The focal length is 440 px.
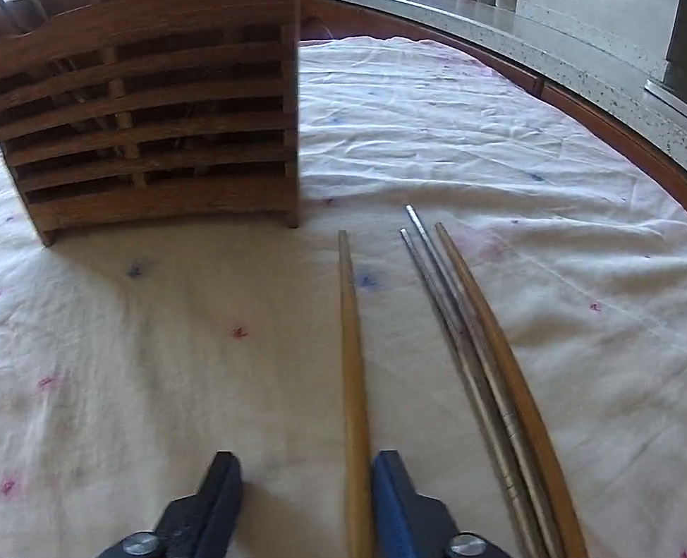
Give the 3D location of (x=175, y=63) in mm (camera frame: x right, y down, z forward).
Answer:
(-62, -87, 147)

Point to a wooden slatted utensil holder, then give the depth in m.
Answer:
(154, 103), 0.156 m

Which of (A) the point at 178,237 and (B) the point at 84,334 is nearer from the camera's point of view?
(B) the point at 84,334

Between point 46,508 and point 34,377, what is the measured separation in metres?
0.055

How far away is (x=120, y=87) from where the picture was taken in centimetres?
14.9

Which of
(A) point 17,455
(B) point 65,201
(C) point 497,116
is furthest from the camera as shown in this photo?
(C) point 497,116

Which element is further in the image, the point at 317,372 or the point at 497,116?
the point at 497,116

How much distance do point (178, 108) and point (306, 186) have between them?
0.086 meters

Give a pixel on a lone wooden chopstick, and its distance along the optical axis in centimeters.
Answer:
(356,413), 13.3 centimeters

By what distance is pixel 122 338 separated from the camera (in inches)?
5.88

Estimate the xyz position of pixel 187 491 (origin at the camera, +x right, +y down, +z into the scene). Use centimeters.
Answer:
(-4.5, 6.1, 11.0)

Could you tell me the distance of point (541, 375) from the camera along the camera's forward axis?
15.0 cm

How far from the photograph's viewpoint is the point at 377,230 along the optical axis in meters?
0.207

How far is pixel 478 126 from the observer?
31.8cm

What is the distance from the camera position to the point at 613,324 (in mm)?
173

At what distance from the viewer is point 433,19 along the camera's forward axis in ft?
1.834

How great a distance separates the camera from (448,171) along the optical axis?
0.257m

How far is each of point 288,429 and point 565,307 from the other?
0.133 m

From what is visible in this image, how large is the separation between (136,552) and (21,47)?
0.614ft
